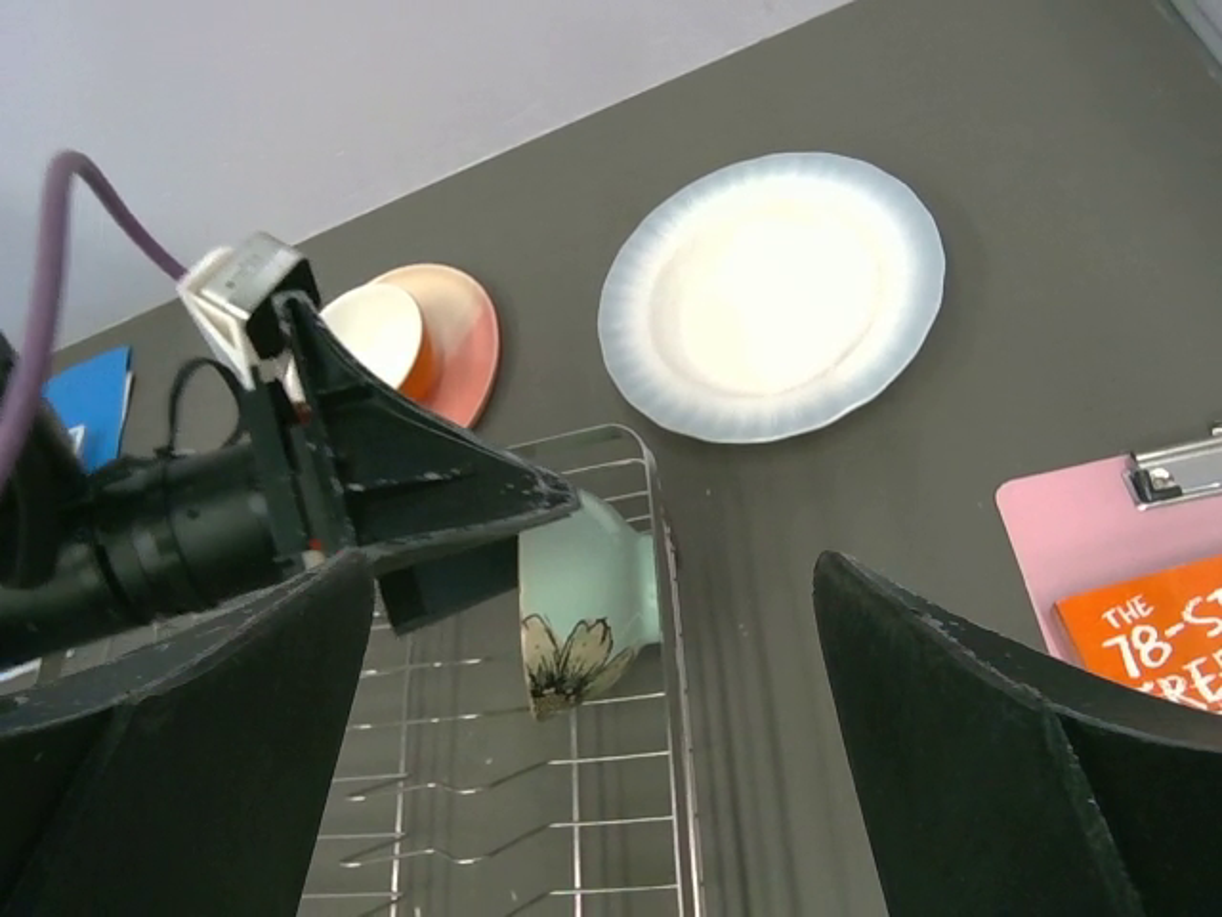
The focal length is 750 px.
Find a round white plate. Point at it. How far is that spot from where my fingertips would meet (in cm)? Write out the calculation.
Where the fingertips would meet: at (592, 566), depth ≈ 14.9 cm
Round white plate: at (774, 295), depth ≈ 47.2 cm
Forward = object depth - fingertip depth = 47.2 - 14.9 = 32.3 cm
Right of the fingertips ≈ 10.7 cm
Down from the fingertips ≈ -12.7 cm
Total distance = √(forward² + right² + down²) = √(32.3² + 10.7² + (-12.7)²) = 36.3 cm
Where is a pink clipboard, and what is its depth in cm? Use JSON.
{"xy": [1079, 530], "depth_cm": 36.8}
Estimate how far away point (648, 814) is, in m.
0.393
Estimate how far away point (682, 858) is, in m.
0.378
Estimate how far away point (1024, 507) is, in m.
0.383
